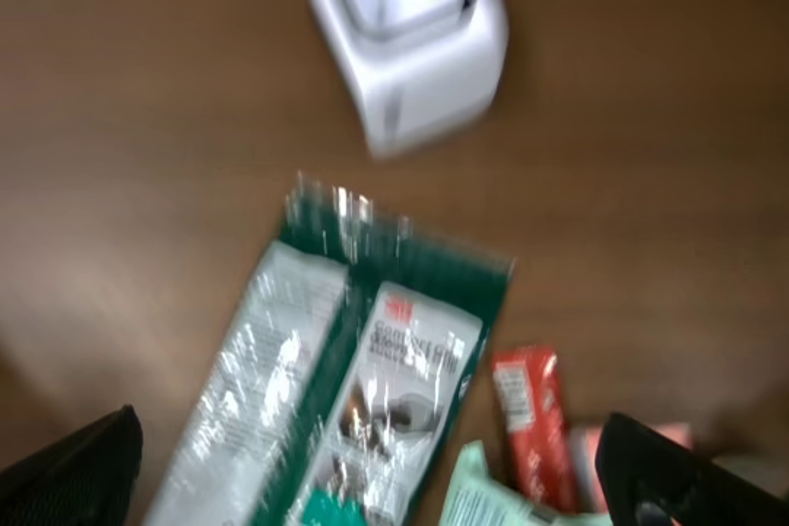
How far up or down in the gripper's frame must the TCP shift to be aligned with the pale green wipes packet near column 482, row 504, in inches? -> The gripper should go 4.9in down.
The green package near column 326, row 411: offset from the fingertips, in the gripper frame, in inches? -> Shift 1.0in left, 4.5in down and 5.2in forward.
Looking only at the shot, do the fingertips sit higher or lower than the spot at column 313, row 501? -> The fingertips are higher in the shot.
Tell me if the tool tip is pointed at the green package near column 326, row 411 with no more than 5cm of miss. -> no
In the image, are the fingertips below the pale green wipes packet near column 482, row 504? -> No.
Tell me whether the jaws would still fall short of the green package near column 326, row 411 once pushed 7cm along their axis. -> yes
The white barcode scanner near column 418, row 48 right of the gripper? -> yes
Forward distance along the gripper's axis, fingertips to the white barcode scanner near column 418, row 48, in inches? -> Around 8.0in forward.
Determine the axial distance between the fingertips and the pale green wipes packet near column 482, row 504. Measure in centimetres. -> Approx. 8.2cm.
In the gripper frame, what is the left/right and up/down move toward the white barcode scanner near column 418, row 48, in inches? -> The gripper should go 1.0in right and 2.8in up.
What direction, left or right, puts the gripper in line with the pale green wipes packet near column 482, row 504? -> Right, as far as I can tell.
